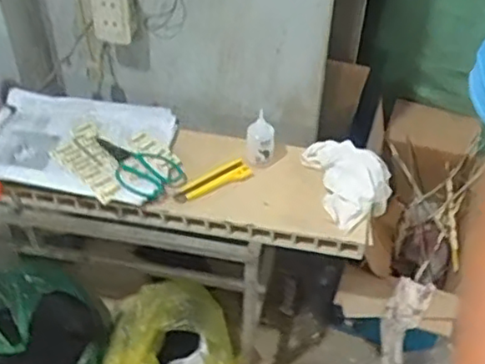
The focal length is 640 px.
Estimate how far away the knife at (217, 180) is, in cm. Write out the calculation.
Edge pixels: (172, 196), (249, 166)
True size across the view ≈ 13.9 cm
Apparent size = √((249 - 172)² + (196 - 166)²) = 83 px
Distance = focal length × true size / apparent size = 640 × 13.9 / 83 = 107.2 cm
